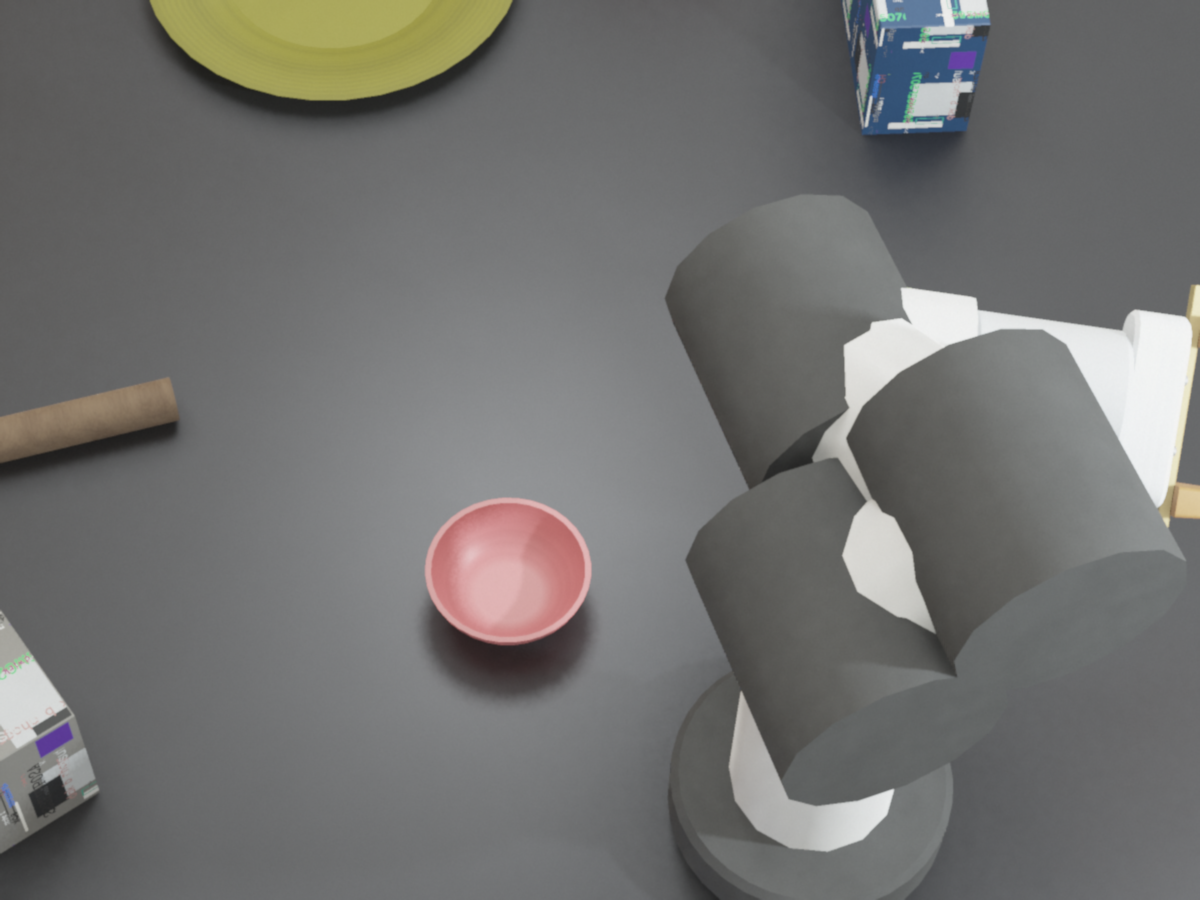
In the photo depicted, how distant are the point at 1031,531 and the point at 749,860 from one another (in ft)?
0.96

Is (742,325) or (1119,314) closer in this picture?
(742,325)

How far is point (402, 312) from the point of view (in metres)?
1.50

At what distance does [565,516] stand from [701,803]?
0.20 meters

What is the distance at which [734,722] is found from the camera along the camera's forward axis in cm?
132.9

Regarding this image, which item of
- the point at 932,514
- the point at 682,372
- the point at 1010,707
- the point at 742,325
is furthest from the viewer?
the point at 682,372

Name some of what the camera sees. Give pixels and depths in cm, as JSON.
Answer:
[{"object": "bowl", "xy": [508, 571], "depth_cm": 140.8}]

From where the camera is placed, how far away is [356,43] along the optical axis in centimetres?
160.6

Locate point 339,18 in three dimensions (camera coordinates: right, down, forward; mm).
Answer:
(-163, -270, 1616)

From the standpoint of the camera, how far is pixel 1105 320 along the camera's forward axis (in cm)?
151.3

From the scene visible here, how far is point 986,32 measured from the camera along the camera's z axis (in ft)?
4.95

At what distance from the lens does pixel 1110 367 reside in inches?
47.68

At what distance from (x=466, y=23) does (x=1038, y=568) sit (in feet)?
2.21

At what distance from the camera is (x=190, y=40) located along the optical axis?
1590mm

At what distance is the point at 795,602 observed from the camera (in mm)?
1140

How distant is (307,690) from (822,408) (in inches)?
14.03

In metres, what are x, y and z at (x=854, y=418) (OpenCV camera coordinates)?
(0.114, -0.014, 1.163)

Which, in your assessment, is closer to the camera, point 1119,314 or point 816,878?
point 816,878
